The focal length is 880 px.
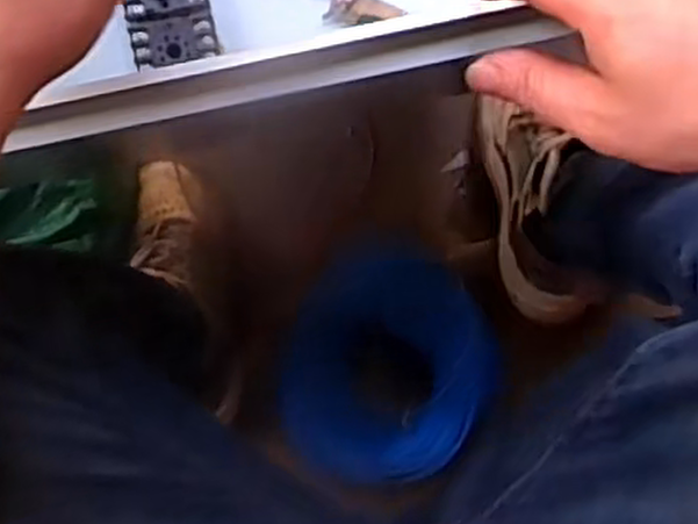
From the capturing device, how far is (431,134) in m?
0.924

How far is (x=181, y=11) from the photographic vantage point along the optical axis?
54.2 centimetres

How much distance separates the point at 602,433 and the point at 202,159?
54.0 cm

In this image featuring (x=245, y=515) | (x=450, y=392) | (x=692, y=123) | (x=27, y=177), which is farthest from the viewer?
(x=450, y=392)

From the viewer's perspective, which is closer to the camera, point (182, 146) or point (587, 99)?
point (587, 99)

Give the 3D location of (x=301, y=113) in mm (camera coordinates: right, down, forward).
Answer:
(-49, -152, 911)

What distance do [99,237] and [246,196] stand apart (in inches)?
7.93

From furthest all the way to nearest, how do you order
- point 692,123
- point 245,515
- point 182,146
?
1. point 182,146
2. point 245,515
3. point 692,123

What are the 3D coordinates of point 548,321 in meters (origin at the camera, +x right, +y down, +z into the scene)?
(0.181, 0.054, 0.796)

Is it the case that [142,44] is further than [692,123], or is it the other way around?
[142,44]

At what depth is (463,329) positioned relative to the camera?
0.817m

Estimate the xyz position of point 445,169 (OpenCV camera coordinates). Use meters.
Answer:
(0.102, -0.098, 0.933)

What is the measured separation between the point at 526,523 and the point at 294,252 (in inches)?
18.82

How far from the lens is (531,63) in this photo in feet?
1.112

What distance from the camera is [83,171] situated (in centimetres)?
74.7

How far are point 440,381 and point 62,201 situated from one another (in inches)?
14.34

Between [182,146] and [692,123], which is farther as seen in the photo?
[182,146]

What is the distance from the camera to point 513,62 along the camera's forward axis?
344 mm

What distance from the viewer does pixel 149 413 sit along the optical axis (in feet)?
1.670

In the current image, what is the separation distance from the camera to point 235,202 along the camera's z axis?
0.916 m

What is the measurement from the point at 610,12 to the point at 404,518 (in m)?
0.378

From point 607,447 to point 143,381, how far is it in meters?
0.274

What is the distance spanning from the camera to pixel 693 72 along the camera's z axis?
0.286 m
